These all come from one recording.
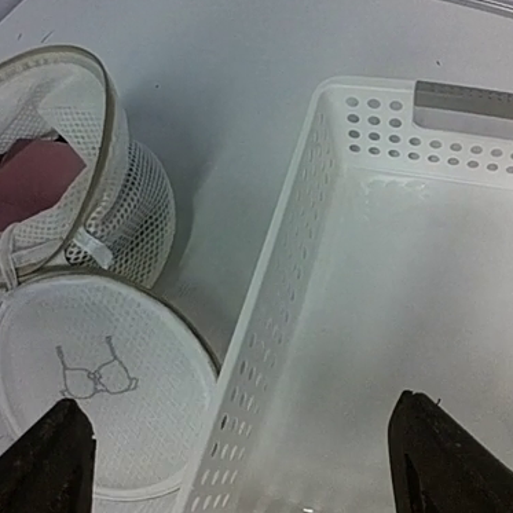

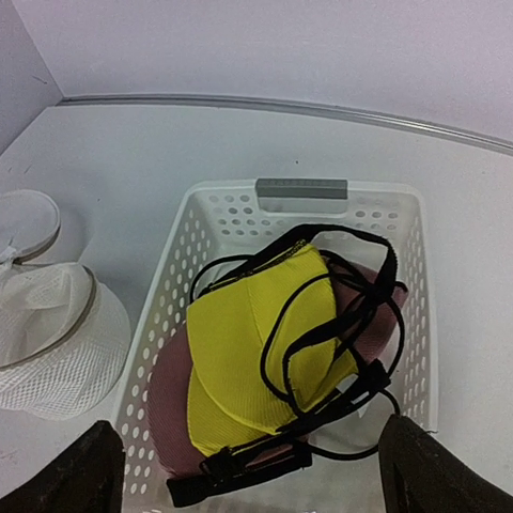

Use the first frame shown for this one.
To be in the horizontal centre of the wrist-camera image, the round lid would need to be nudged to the right.
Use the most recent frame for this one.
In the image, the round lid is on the left.
